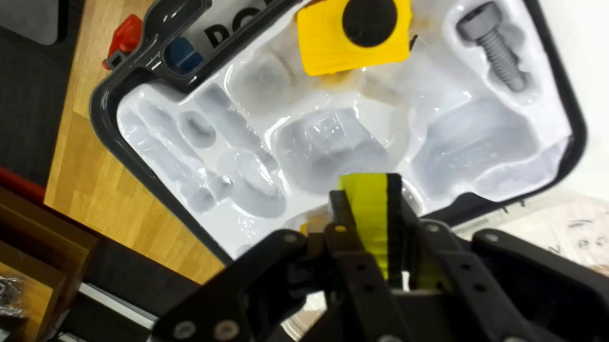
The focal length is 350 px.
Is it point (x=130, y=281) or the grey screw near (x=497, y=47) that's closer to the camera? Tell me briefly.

Closer: the grey screw near (x=497, y=47)

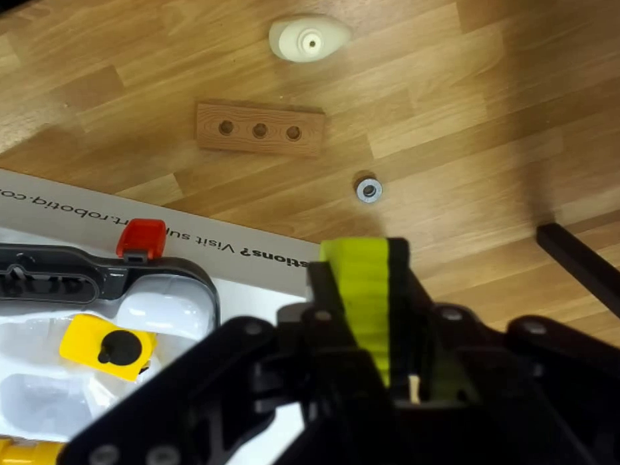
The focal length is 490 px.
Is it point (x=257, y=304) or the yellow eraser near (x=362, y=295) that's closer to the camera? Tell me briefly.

Closer: the yellow eraser near (x=362, y=295)

